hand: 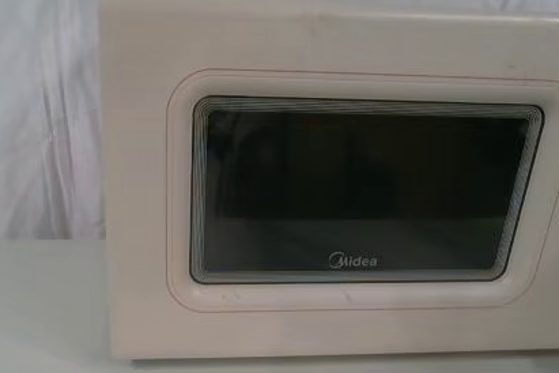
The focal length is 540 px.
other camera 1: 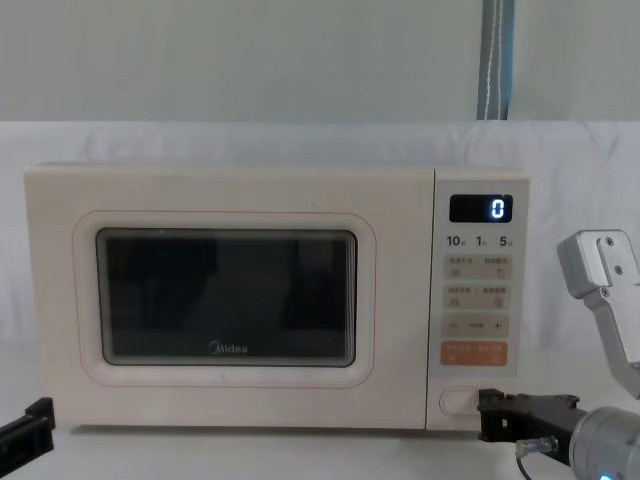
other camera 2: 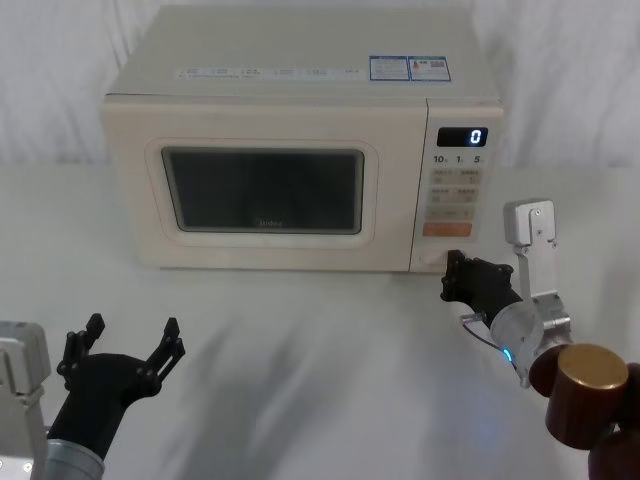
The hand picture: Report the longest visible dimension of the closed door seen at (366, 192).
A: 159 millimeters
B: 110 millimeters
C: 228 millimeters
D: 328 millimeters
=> C
